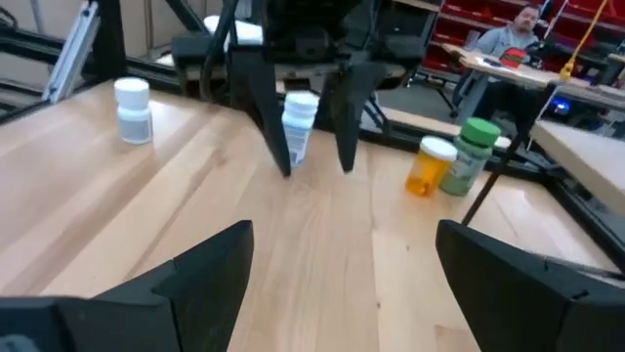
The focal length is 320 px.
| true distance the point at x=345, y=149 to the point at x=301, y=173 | 16.5 centimetres |
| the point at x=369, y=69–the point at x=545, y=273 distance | 19.1 centimetres |
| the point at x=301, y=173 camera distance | 39.3 centimetres |
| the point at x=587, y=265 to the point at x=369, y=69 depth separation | 13.2 centimetres |
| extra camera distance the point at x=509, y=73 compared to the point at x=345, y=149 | 178.9 centimetres |
